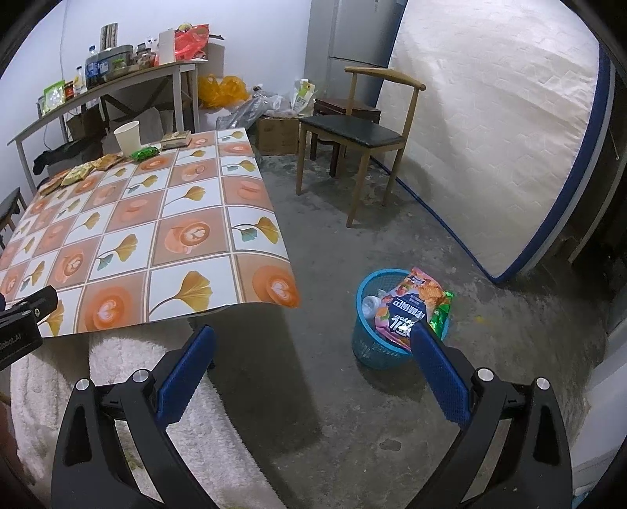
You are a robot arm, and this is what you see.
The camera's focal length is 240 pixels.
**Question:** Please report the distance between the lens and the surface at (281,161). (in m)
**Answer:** approximately 1.553m

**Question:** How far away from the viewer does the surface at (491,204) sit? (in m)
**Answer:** approximately 0.896m

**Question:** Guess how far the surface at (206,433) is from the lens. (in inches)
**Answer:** approximately 6.7in

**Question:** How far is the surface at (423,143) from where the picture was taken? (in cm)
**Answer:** approximately 122.7cm

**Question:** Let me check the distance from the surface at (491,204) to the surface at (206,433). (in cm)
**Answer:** approximately 128.1cm

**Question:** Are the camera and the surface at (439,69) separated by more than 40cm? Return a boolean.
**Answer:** true

